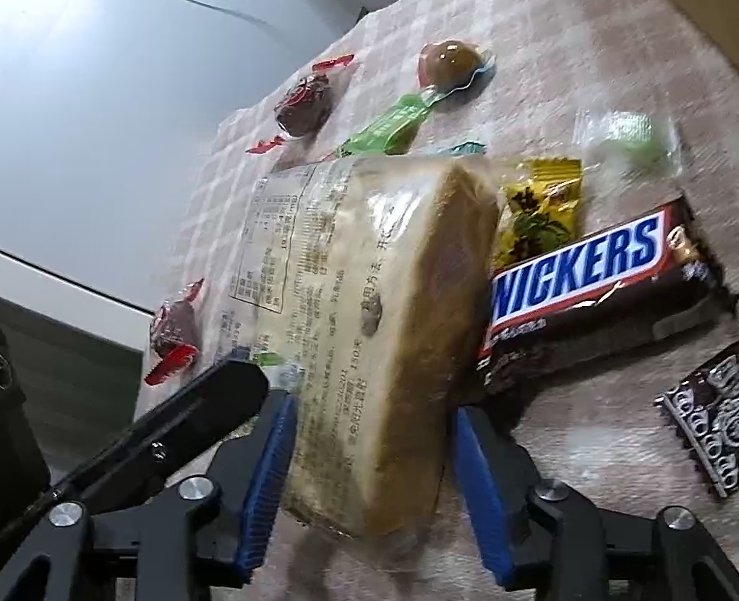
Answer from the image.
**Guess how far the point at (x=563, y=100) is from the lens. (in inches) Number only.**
5.2

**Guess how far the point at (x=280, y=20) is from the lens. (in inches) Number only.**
21.1

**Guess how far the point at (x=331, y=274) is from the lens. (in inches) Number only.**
4.6

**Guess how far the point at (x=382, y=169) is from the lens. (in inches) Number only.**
4.5

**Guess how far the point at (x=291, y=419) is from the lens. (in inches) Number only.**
4.4

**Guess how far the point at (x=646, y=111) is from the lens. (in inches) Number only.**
4.2

